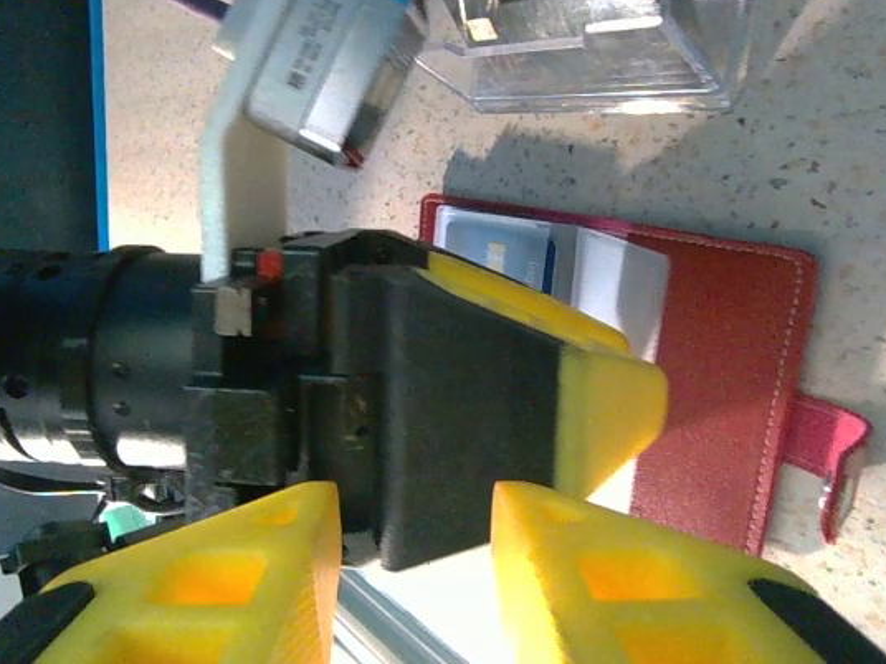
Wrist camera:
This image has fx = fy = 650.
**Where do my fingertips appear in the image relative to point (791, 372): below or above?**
Below.

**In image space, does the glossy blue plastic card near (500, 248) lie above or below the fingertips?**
Above.

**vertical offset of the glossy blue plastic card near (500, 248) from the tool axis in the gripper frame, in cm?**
Down 2.9 centimetres.

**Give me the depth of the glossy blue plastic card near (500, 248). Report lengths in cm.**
24.8 centimetres.

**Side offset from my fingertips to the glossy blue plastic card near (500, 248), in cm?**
Right 3.4 centimetres.

